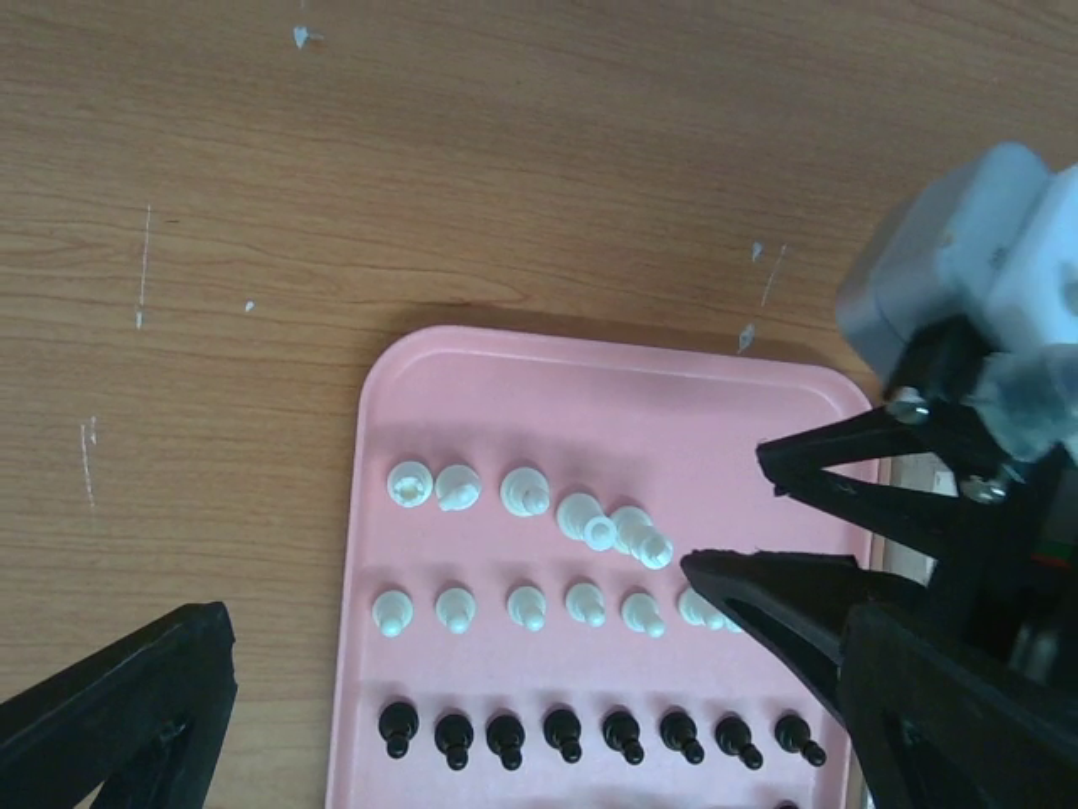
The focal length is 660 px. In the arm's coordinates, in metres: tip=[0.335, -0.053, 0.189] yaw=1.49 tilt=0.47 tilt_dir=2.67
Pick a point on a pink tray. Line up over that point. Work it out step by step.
Pink tray: at (657, 428)
Spot straight below the gripper: (458, 496)
Gap right in the image ~ 0.084 m
Gap up in the image ~ 0.025 m
Image right, in the arm's axes = (cos(yaw), sin(yaw)) = (cos(1.49), sin(1.49)) = (0.081, 0.997)
Image up, in the arm's axes = (-sin(yaw), cos(yaw)) = (-0.997, 0.081)
Move = gap right * image right + gap up * image up = 0.084 * (0.081, 0.997) + 0.025 * (-0.997, 0.081) = (-0.018, 0.086) m
New position = tip + move = (0.335, -0.053) + (-0.018, 0.086) = (0.317, 0.033) m
Length of the move = sqrt((-0.018)**2 + 0.086**2) = 0.088 m
Lined up before moving (within 0.02 m)? 0.088 >= 0.02, so no
